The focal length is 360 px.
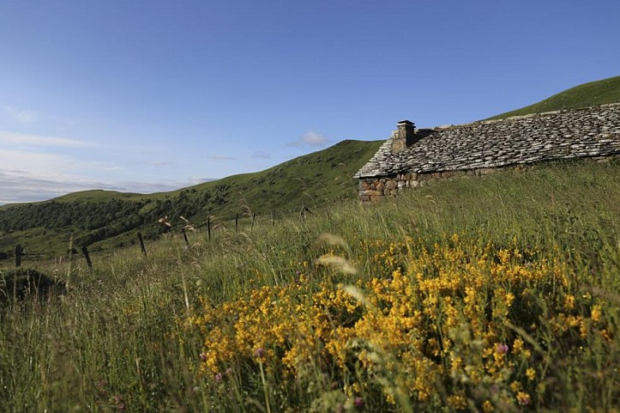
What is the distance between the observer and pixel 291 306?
2929mm

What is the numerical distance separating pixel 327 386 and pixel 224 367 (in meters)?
1.24

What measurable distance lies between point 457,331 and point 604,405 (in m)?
0.72

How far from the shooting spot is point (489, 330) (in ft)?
8.06

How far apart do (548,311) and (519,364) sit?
0.52m

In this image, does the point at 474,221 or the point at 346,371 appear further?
the point at 474,221

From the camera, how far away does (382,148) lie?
87.9ft

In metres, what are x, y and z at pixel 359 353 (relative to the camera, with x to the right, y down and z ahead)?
(0.34, 1.01, 2.44)

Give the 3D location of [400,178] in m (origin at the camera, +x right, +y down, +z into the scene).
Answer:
(5.61, -1.74, 21.95)

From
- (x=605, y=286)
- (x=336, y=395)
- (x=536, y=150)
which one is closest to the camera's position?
(x=336, y=395)

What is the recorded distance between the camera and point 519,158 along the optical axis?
1835 cm

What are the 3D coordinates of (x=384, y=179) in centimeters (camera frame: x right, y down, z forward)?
(474, -173, 2260)

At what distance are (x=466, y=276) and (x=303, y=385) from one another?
1.67m

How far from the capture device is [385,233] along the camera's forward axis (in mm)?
5552

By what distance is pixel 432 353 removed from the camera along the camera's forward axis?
257 cm

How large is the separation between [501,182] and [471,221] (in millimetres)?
11438

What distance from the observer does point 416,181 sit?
69.4 feet

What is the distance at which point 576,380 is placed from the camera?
2030mm

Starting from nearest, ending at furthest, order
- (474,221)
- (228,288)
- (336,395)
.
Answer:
(336,395), (228,288), (474,221)

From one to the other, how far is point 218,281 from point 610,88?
228ft

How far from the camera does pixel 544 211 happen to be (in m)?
5.35

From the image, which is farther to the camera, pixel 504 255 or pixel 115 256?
pixel 115 256
